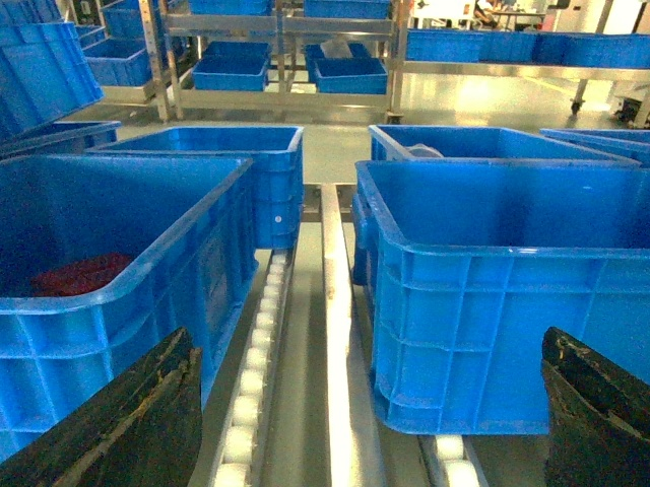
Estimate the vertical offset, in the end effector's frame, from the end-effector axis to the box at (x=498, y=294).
down by 9.6 centimeters

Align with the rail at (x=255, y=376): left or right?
left

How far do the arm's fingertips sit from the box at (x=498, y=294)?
20.6 centimeters

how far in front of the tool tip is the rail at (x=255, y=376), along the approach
21.5 centimeters

